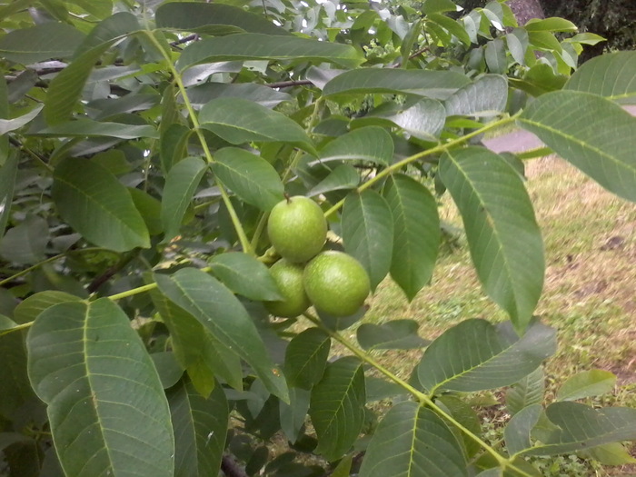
In terms of depth, which comes first from the camera: the thin twig near (288,84) or the green walnut near (297,229)?
=> The green walnut
Looking at this photo, what's the depth of the surface at (448,367)?
=> 0.569 m
How far is the green leaf near (266,51) from where the picture was taken?
=> 0.579 m
The leaf stem near (203,143) — depth?
=> 0.572 m
Taking the surface at (616,154) as the reference, how far behind it is the surface at (405,213) in depth?
=> 0.082 m
How far does the surface at (327,399) lie from the point of view of this shot?
=> 0.584 m
what is distance between the surface at (327,399) and the leaf stem near (203,143)
=> 0.212 m
